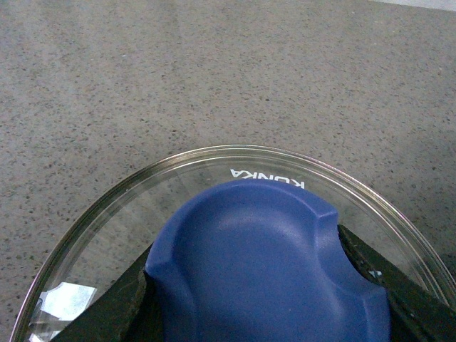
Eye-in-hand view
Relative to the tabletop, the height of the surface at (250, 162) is 26 mm.
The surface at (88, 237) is 21 mm above the tabletop.
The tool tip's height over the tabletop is 51 mm.
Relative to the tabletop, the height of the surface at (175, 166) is 29 mm.
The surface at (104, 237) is 16 mm above the tabletop.
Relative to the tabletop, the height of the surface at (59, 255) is 26 mm.
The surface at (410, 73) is 0 mm above the tabletop.
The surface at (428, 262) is 29 mm above the tabletop.
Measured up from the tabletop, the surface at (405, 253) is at 28 mm.
